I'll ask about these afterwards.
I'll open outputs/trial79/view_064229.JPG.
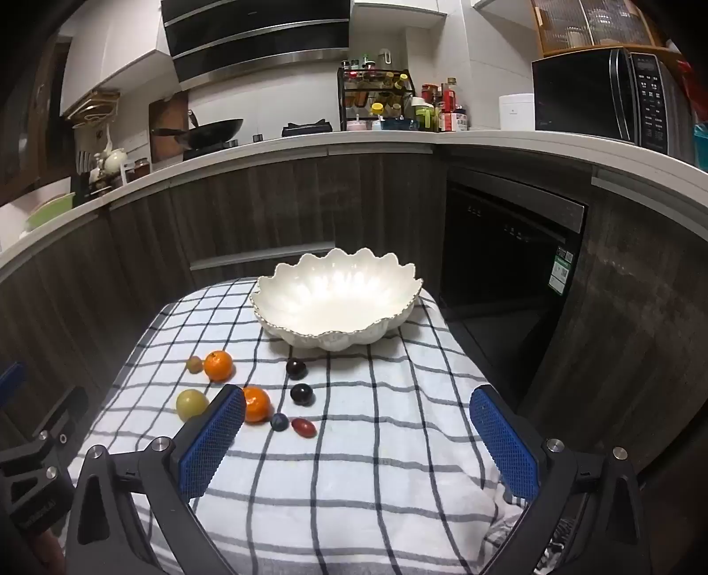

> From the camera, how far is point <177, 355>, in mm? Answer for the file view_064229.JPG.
Depth: 398mm.
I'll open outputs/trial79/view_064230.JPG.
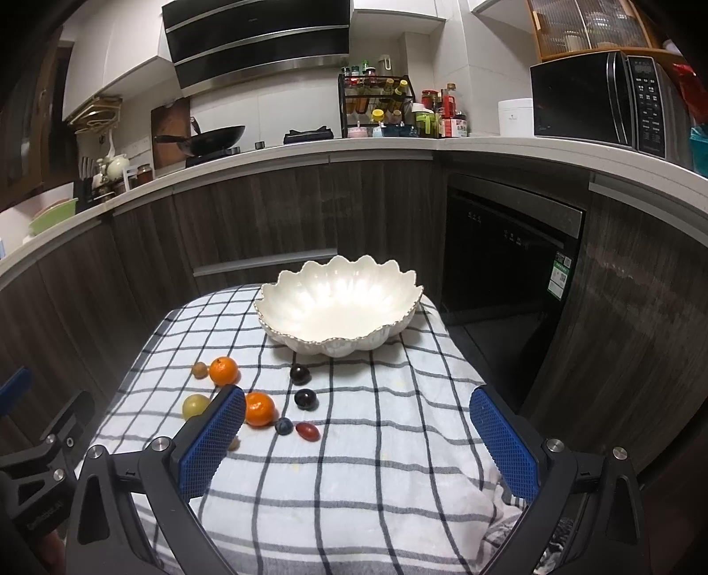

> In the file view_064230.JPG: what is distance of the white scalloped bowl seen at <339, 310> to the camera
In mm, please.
Maybe 521mm.
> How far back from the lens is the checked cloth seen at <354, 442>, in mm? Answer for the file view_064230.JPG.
It's 280mm away.
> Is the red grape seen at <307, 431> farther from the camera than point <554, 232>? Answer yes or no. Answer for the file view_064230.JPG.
No.
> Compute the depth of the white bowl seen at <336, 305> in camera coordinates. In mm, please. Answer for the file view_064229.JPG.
Close to 505mm.
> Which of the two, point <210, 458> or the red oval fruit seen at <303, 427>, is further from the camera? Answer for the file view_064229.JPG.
The red oval fruit seen at <303, 427> lies farther out.
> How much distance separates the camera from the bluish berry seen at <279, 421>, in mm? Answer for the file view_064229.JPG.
About 285mm from the camera.
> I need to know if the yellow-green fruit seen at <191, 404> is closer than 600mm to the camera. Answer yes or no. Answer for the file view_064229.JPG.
Yes.
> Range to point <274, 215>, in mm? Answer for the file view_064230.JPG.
Roughly 882mm.
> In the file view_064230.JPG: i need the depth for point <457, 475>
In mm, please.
211mm, roughly.
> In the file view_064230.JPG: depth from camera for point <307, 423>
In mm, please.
It's about 309mm away.
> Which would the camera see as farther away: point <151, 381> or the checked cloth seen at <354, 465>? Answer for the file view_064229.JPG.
It would be point <151, 381>.
